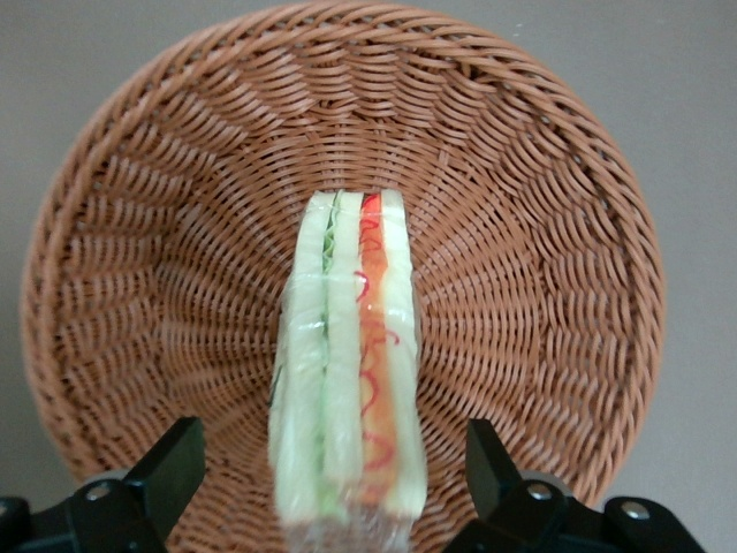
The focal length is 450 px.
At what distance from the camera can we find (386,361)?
0.534ft

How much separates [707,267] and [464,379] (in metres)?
0.155

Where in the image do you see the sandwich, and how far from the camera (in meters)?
[346, 368], 0.157 meters

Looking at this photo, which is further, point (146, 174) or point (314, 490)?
point (146, 174)

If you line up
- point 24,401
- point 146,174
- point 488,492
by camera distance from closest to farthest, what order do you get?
1. point 488,492
2. point 146,174
3. point 24,401

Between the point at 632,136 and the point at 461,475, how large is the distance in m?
0.212

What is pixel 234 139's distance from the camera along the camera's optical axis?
225 millimetres

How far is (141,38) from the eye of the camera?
233mm

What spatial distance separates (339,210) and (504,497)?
0.143m

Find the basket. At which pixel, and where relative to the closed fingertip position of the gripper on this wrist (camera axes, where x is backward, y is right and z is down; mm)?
(554, 232), offset (-66, 106, -78)

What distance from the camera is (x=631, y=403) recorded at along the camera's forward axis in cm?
21.2

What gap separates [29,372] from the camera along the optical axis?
19.9 cm

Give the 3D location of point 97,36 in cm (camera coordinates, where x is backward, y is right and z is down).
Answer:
(-23.3, -14.4, -12.9)

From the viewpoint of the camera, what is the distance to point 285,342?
17.1 centimetres

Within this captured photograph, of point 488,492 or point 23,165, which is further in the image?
point 23,165

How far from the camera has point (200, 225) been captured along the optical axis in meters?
0.239

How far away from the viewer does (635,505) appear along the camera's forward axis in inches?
3.78

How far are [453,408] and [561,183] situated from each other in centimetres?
13.4

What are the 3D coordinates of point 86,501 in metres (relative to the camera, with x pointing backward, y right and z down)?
(-0.100, -0.064, 0.050)
